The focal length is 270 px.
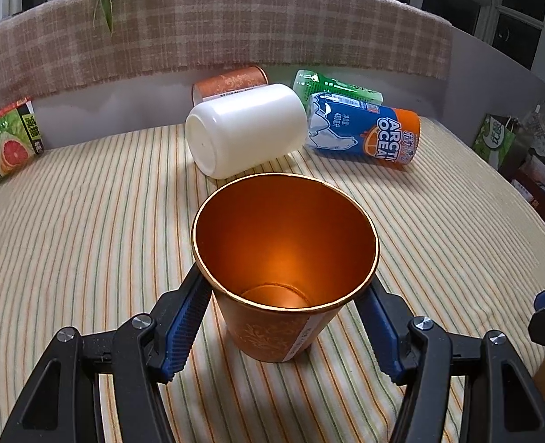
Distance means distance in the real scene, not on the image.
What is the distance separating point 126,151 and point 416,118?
0.322 metres

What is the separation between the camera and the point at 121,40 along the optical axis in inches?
9.53

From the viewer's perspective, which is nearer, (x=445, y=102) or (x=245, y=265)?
(x=245, y=265)

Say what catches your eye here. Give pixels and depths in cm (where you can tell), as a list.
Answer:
- grapefruit-print cup [8, 140]
- blue-orange Arctic Ocean cup [364, 133]: 25.7 cm
- plaid-covered backrest [208, 29]: 27.0 cm
- orange cup [279, 309]
- white cup [246, 135]: 21.1 cm
- striped tablecloth [57, 255]: 16.8 cm

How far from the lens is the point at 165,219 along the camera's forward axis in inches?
8.18

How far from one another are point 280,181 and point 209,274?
58 millimetres

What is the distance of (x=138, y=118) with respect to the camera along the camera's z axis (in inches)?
12.97

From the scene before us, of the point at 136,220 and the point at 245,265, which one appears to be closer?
the point at 245,265

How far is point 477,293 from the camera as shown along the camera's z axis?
0.584 ft

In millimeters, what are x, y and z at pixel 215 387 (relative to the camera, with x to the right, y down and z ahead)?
(-31, 92, 129)

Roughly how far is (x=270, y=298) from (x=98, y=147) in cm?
26.8

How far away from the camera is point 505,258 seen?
0.205 m

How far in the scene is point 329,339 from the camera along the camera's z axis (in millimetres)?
155

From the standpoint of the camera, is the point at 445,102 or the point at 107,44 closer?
the point at 107,44

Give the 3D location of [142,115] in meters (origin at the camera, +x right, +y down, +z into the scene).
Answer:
(-0.182, -0.143, 0.328)

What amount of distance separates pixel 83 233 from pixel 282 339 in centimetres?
18.3

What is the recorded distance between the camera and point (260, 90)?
232 millimetres

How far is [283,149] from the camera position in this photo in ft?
0.820
